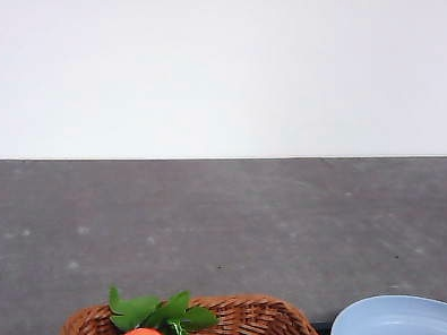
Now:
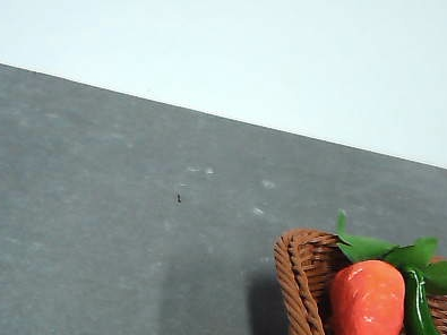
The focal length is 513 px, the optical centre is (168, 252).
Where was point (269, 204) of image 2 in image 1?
[84, 253]
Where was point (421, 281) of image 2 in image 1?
[180, 328]
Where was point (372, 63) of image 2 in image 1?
[157, 86]
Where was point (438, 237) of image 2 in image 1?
[233, 240]
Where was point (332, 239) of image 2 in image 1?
[108, 311]
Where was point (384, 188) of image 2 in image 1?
[189, 200]
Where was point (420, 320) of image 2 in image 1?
out of view
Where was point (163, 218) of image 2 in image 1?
out of view
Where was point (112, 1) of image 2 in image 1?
out of view
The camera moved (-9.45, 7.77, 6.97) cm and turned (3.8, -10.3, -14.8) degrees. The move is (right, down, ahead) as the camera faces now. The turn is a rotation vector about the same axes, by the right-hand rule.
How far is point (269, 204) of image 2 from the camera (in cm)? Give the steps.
Same point in image 1: (84, 253)
Lens distortion: small
Without the rotation = (84, 253) rotated by (-3.8, 10.3, 14.8) degrees = (174, 277)
Disparity in x = 174 - 269 = -95 px
Pixels from centre = 174 - 168 = 6 px
Depth = (focal length × move right - pixels from centre × move ahead) / disparity = (513 × (-9.45) - 6 × 6.97) / (-95) = (-4847.85 - 41.82) / (-95) = -4889.67 / (-95) = 51.5 cm
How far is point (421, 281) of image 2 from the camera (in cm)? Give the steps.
Same point in image 1: (180, 328)
Lens distortion: small
Without the rotation = (180, 328) rotated by (-3.8, 10.3, 14.8) degrees = (248, 377)
Disparity in x = 248 - 421 = -173 px
Pixels from centre = 248 - 168 = 80 px
Depth = (focal length × move right - pixels from centre × move ahead) / disparity = (513 × (-9.45) - 80 × 6.97) / (-173) = (-4847.85 - 557.6) / (-173) = -5405.45 / (-173) = 31.2 cm
